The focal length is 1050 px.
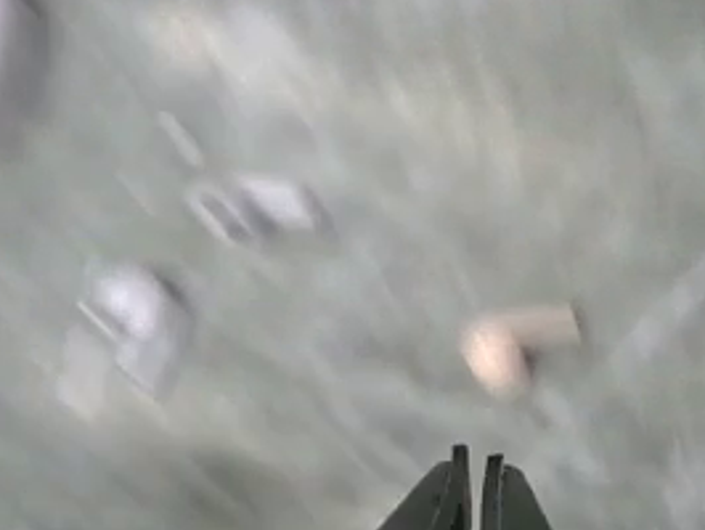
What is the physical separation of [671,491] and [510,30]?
13.4 centimetres

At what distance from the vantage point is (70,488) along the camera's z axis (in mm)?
328

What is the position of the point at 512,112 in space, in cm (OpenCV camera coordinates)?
(4.5, -4.2, 29.0)

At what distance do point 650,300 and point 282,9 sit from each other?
0.135m

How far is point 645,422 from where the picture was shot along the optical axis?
0.894 ft

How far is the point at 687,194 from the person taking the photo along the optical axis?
0.895ft

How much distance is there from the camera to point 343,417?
30.1cm

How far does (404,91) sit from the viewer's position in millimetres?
300

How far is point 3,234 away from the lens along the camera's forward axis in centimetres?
34.0

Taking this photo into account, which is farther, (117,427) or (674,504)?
(117,427)

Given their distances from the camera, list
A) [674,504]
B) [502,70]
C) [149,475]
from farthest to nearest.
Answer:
[149,475] → [502,70] → [674,504]

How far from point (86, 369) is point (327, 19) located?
127 millimetres

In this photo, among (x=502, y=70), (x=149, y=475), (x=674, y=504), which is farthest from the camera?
(x=149, y=475)

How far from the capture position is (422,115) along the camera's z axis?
0.298 m

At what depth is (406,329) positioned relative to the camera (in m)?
0.296

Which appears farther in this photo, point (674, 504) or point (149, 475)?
point (149, 475)

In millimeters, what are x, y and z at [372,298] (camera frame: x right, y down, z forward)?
(6, 10, 300)

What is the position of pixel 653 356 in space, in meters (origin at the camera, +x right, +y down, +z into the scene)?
(0.081, 0.024, 0.273)

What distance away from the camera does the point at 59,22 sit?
13.28 inches

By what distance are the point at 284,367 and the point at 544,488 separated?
83 millimetres

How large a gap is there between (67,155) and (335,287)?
0.094 meters

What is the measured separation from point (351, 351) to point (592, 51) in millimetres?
107
